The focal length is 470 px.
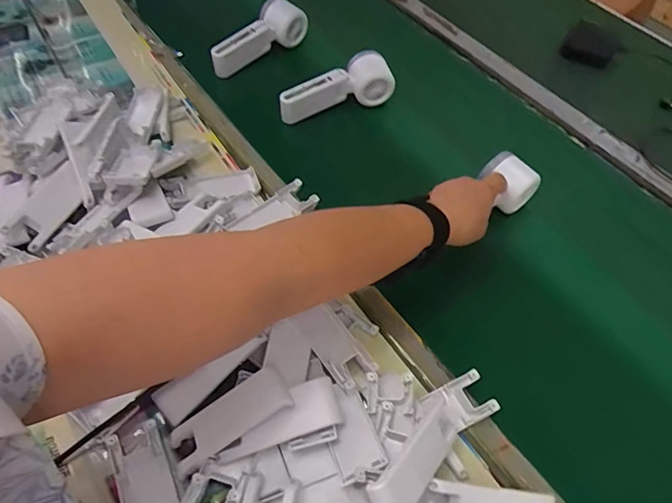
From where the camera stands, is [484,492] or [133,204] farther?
[133,204]

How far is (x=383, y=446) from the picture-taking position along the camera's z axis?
379 millimetres

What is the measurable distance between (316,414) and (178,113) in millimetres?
434

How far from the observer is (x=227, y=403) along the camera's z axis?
0.380m

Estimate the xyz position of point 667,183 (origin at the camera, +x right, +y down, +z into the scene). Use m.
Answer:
(0.437, -0.090, 0.623)

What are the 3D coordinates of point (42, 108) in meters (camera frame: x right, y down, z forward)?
(-0.344, -0.168, 0.554)

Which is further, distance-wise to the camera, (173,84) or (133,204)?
(173,84)

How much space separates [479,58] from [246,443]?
0.701m

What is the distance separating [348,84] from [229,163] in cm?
21.1

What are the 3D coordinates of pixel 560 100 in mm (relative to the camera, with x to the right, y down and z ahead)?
(349, -235, 735)

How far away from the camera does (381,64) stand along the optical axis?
650 mm

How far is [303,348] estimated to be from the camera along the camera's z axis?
0.434 meters

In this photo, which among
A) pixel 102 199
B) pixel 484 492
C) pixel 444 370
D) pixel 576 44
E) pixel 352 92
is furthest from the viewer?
pixel 576 44

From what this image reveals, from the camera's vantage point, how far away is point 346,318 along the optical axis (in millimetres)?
450

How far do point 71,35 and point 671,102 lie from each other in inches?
36.40

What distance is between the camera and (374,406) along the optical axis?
1.291 feet

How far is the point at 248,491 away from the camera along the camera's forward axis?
34.8cm

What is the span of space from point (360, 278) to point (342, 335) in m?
0.093

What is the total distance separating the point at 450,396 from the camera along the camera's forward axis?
0.419m

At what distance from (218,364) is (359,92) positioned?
0.441 m

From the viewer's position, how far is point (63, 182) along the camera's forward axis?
48.6 cm

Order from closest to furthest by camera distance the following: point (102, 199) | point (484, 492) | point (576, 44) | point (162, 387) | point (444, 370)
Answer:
point (484, 492) < point (162, 387) < point (444, 370) < point (102, 199) < point (576, 44)

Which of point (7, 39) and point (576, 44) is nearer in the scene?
point (7, 39)
